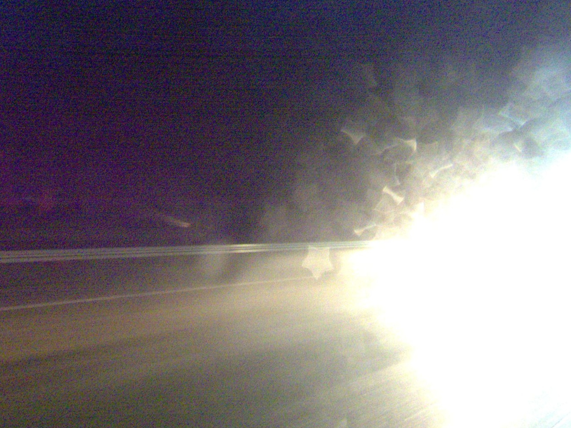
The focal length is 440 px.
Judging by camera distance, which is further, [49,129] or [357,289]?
[49,129]

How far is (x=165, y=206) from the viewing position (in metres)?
25.3

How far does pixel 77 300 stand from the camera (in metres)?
8.25

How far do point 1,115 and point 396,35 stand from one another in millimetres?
29549

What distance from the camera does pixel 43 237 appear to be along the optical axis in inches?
634

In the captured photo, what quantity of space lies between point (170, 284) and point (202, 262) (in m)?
4.52

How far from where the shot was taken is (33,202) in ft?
82.4

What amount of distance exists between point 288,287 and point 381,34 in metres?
9.30

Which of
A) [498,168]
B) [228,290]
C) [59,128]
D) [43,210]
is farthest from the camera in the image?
[498,168]

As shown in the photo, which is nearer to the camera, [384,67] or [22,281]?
[384,67]

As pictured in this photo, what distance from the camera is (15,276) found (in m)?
10.7

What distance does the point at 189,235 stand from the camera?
2298cm

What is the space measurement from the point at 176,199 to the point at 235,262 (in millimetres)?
8707

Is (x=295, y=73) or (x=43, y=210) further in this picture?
(x=43, y=210)

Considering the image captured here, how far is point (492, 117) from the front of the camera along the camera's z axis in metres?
63.9

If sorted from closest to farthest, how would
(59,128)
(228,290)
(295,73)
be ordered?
(295,73) < (228,290) < (59,128)

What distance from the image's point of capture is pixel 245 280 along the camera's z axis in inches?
445

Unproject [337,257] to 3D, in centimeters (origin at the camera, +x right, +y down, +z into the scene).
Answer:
(226, 183, 1907)

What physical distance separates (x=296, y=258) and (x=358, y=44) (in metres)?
16.6

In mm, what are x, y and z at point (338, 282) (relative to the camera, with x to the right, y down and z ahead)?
(1357, 1714, 11274)

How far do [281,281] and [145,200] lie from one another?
17.0m

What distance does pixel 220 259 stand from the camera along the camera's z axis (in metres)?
15.2

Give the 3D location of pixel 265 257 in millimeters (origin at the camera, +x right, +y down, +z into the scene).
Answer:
(-880, 1775, 18516)
